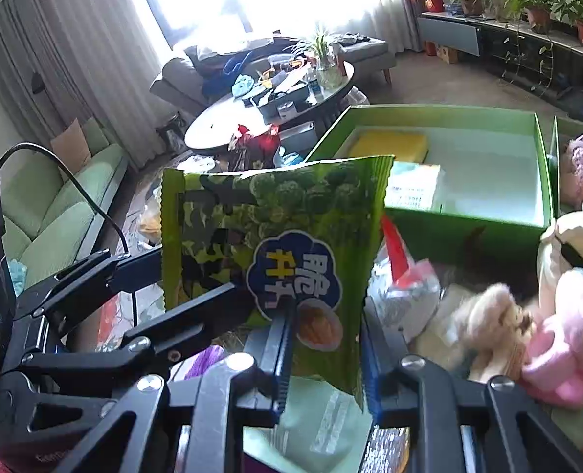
Prompt: Can you tell me whether pixel (504, 86) or pixel (319, 360) is closer to the camera?
Response: pixel (319, 360)

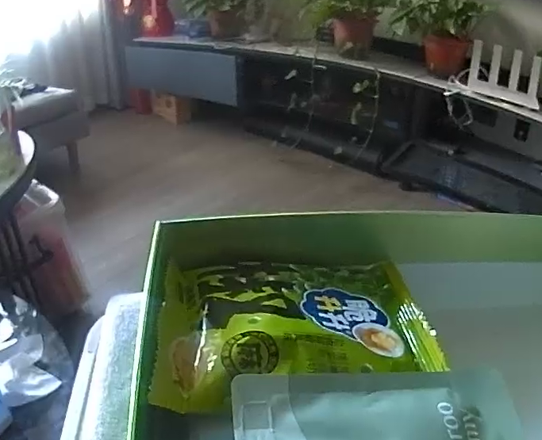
Prompt: Can you tell me whether pixel (467, 173) or pixel (303, 144) is closer to the camera?
Response: pixel (467, 173)

